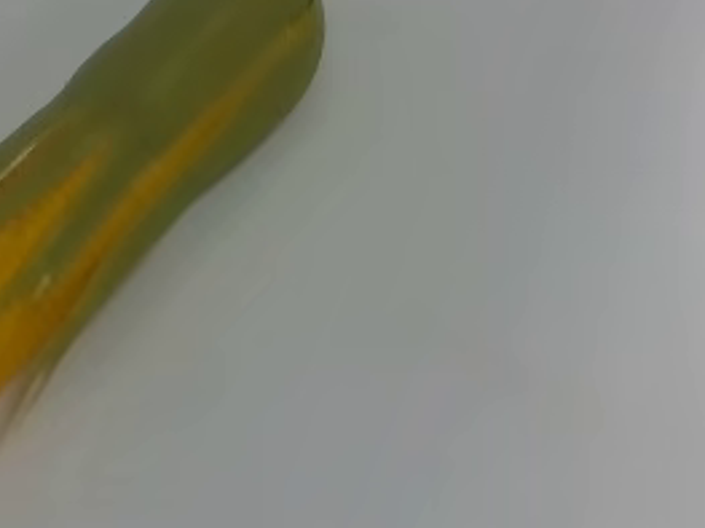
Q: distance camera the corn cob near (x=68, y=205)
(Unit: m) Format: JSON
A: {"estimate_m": 0.408}
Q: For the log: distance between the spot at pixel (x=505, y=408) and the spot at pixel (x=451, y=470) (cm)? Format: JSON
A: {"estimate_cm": 2.2}
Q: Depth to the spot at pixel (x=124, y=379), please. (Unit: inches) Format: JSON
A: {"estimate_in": 16.6}
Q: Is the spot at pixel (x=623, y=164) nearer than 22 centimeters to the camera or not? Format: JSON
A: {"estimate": false}
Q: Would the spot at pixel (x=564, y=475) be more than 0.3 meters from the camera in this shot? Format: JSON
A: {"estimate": true}
